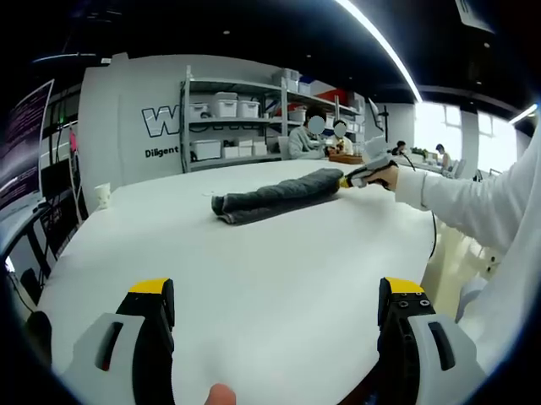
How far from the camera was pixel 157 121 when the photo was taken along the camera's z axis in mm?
2019

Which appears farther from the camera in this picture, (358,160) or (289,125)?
(289,125)

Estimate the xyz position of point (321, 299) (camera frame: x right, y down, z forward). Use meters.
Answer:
(0.052, 0.106, 0.168)

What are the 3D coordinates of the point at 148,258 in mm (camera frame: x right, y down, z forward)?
(-201, 90, 225)

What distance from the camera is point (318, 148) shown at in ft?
5.827

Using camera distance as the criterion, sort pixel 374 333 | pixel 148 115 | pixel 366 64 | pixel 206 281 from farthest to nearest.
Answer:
pixel 366 64 → pixel 148 115 → pixel 206 281 → pixel 374 333

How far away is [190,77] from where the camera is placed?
1614mm

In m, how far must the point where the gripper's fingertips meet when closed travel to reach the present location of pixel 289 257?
0.128

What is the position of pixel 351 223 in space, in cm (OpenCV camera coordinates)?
(15.9, 4.3, 34.2)

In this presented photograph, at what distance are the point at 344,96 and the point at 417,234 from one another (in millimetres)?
5394

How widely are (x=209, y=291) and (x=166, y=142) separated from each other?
271.7 cm

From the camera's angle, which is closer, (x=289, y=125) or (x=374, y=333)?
(x=374, y=333)

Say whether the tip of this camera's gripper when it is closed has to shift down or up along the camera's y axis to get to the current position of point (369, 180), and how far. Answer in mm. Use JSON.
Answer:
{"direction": "up", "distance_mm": 104}

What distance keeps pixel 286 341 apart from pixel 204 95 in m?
2.995

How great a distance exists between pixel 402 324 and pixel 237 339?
0.445ft

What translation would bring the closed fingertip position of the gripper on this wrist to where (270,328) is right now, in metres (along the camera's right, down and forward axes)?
(0.000, 0.067, 0.012)

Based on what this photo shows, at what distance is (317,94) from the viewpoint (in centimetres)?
377.1

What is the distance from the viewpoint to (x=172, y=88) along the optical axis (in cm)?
197.3

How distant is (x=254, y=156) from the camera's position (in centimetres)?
266.9

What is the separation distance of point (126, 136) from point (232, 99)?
1.612 m

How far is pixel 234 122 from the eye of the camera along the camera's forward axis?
2670 mm

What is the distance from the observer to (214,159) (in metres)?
2.344

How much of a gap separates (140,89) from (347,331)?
3075mm

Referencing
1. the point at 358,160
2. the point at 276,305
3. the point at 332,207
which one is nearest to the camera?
the point at 276,305

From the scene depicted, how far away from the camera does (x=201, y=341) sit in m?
0.116

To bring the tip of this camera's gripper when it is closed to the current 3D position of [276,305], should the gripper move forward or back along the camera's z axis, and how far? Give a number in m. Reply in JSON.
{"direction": "forward", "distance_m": 0.040}

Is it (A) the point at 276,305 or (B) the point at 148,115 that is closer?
(A) the point at 276,305
